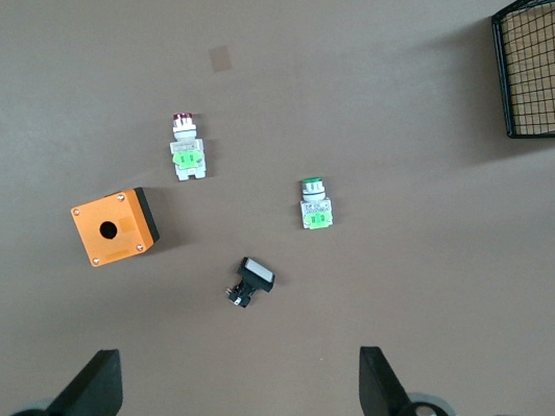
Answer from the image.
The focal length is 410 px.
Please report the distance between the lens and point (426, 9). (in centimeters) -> 50.1 centimeters.
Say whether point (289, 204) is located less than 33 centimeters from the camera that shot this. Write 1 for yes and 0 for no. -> 0
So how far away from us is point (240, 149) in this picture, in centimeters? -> 52.7 centimeters.
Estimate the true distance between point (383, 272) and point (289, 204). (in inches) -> 6.3 inches.
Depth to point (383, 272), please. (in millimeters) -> 557 millimeters.
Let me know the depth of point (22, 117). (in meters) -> 0.515 meters.
